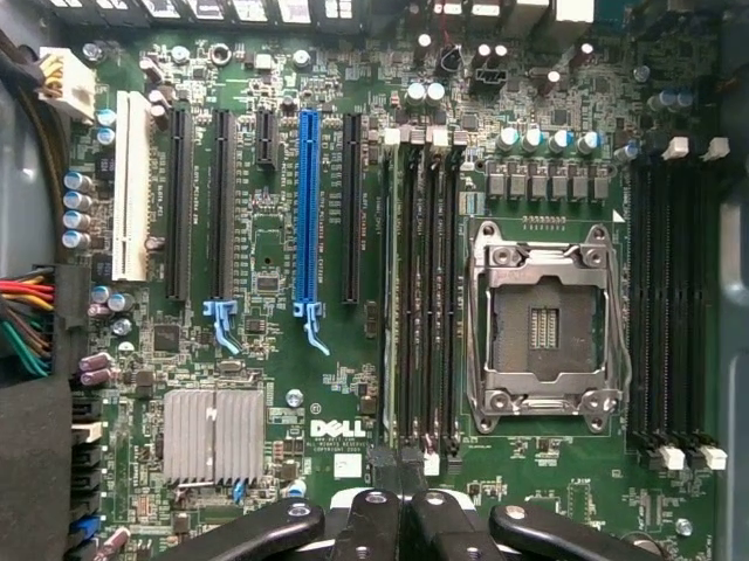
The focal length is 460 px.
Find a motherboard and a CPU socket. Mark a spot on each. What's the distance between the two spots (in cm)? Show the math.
Motherboard: at (425, 240), depth: about 22.5 cm
CPU socket: at (544, 327), depth: about 22.8 cm
Gap in the image plane: about 7.4 cm
Depth gap = 22.8 - 22.5 = 0.3 cm
Straight-line distance = sqrt(gap in the image plane^2 + depth gap^2) = sqrt(7.4^2 + 0.3^2) = 7.4 cm
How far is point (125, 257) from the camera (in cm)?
20.7
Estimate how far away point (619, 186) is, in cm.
23.2
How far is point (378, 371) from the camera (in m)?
0.225
